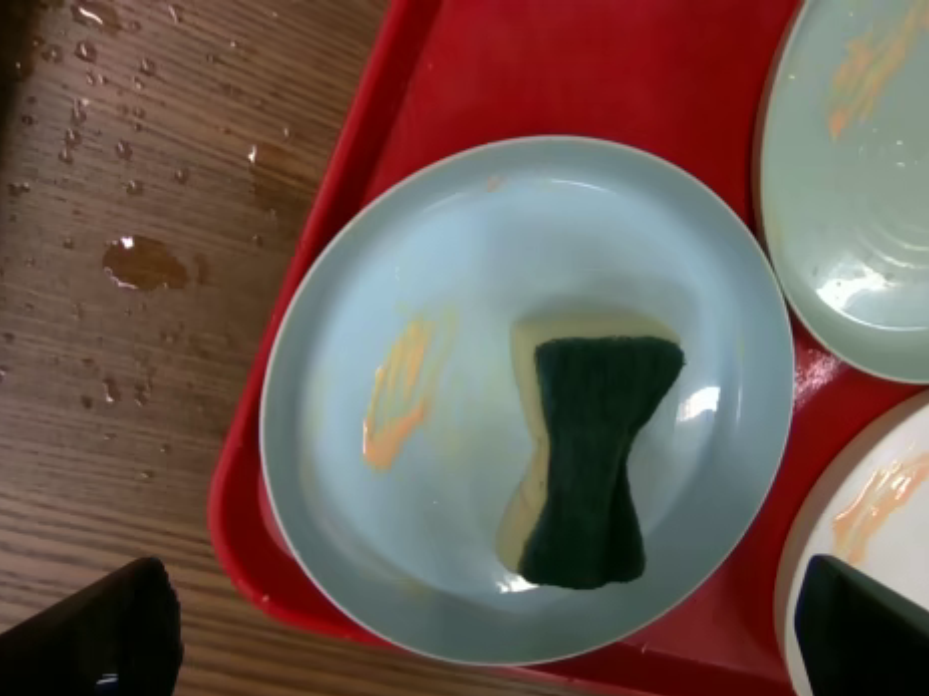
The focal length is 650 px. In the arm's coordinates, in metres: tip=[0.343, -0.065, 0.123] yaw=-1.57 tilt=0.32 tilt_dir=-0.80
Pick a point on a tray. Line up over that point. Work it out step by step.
Tray: at (641, 73)
Going straight down, the gripper lands at: (395, 373)
Offset right in the image ≈ 0.083 m
Offset up in the image ≈ 0.098 m
Image right, in the arm's axes = (cos(yaw), sin(yaw)) = (cos(-1.57), sin(-1.57)) = (0.001, -1.000)
Image up, in the arm's axes = (-sin(yaw), cos(yaw)) = (1.000, 0.001)
Move = offset right × image right + offset up × image up = 0.083 × (0.001, -1.000) + 0.098 × (1.000, 0.001) = (0.098, -0.083) m
Goal = tip + move = (0.343, -0.065) + (0.098, -0.083) = (0.441, -0.148) m
Distance to move = √(0.098² + (-0.083)²) = 0.128 m
Lined up before the move (within 0.02 m)? 0.128 ≥ 0.02, so no
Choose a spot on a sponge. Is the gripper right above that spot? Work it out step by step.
Sponge: at (596, 380)
Going straight down, the gripper lands at: (395, 373)
Offset right in the image ≈ 0.058 m
Offset up in the image ≈ 0.003 m
Image right, in the arm's axes = (cos(yaw), sin(yaw)) = (cos(-1.57), sin(-1.57)) = (0.001, -1.000)
Image up, in the arm's axes = (-sin(yaw), cos(yaw)) = (1.000, 0.001)
Move = offset right × image right + offset up × image up = 0.058 × (0.001, -1.000) + 0.003 × (1.000, 0.001) = (0.003, -0.058) m
Goal = tip + move = (0.343, -0.065) + (0.003, -0.058) = (0.346, -0.123) m
Distance to move = √(0.003² + (-0.058)²) = 0.058 m
Lined up (within 0.02 m)? 0.058 ≥ 0.02, so no
